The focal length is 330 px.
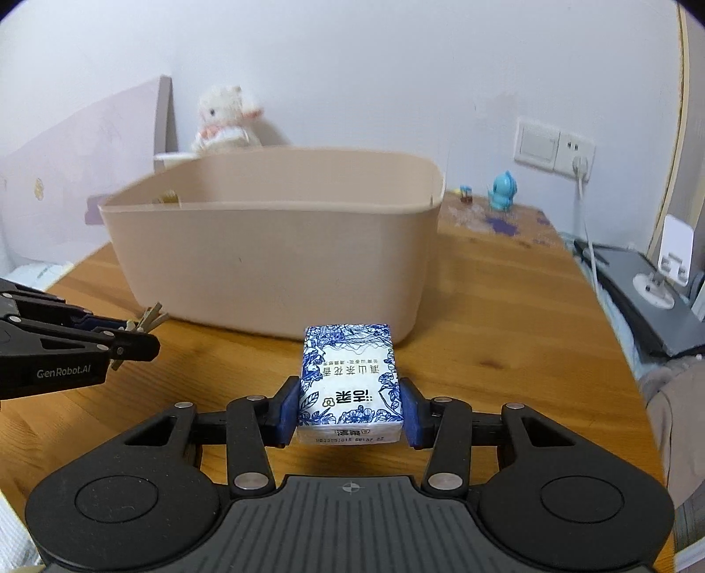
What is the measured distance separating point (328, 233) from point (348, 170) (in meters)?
0.201

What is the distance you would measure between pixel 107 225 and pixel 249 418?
0.242 m

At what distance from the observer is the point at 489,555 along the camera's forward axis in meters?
0.037

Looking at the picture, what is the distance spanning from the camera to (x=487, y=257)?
1.278 feet

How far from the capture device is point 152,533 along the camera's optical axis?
37mm

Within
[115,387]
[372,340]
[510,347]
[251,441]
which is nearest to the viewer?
[251,441]

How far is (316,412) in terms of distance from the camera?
125 mm

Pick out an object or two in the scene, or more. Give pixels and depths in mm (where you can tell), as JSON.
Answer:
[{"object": "grey stand", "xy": [652, 300]}, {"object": "wall socket", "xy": [576, 151], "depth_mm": 484}, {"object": "blue figurine", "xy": [502, 192], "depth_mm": 520}, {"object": "blue-and-white tissue pack", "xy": [350, 379], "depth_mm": 135}]

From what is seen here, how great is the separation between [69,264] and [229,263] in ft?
3.872

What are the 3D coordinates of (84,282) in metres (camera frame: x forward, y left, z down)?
(0.342, 0.369, -0.037)

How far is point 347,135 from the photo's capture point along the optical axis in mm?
603

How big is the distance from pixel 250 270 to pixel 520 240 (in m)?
0.402

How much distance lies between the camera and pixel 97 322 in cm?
16.8

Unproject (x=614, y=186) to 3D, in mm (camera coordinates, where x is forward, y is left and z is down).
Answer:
(496, -555, -262)

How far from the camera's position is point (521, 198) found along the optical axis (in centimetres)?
58.5

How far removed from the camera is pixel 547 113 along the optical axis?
1.533 feet

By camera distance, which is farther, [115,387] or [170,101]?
[170,101]

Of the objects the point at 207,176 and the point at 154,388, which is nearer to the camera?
the point at 154,388
